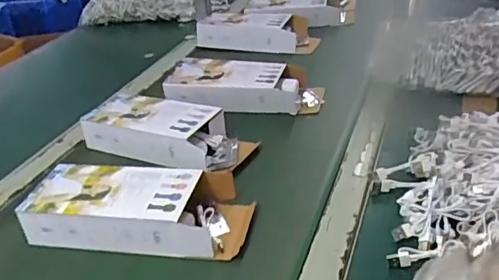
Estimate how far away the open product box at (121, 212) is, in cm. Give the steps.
Edges: (21, 202), (250, 220)
Physical size ≈ 26.5 cm
Apparent size = √((250 - 21)² + (220 - 202)²) = 230 px
Focal length ≈ 510 px
Depth = focal length × physical size / apparent size = 510 × 26.5 / 230 = 58.8 cm
